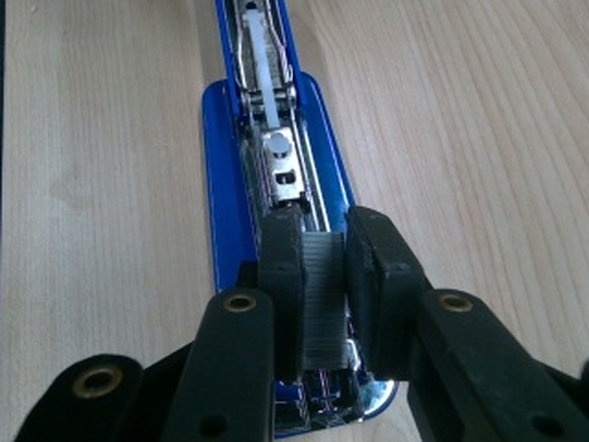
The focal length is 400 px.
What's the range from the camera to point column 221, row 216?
14.4 cm
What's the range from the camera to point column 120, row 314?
14.3 cm
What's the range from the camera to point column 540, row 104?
18.0 cm
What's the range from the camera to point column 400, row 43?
18.5 cm
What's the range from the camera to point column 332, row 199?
14.9 cm
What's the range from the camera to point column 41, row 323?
14.1 cm
